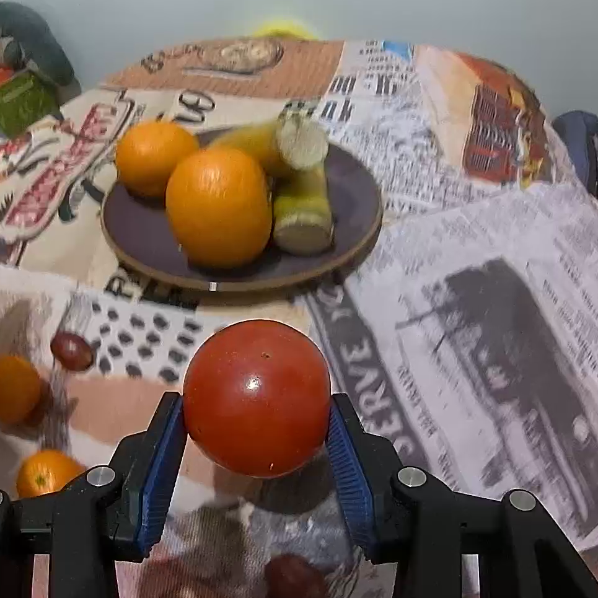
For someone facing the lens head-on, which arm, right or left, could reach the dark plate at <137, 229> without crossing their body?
right
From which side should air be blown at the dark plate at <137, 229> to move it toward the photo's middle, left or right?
left
